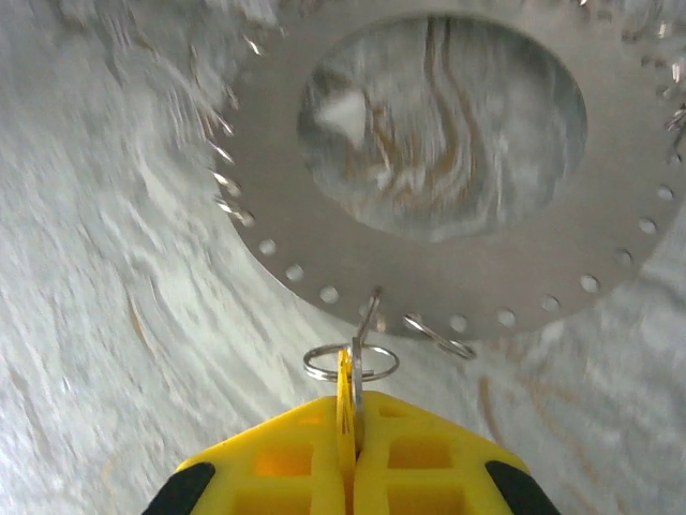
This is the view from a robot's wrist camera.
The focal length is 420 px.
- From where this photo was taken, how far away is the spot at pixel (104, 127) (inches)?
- 6.8 in
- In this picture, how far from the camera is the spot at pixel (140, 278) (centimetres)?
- 16.2 cm
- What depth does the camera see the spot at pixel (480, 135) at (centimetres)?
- 14.6 cm
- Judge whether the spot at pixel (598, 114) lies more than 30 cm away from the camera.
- no
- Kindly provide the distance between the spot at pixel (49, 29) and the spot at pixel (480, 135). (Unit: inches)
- 7.5 in
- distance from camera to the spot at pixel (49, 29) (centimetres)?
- 18.2 cm
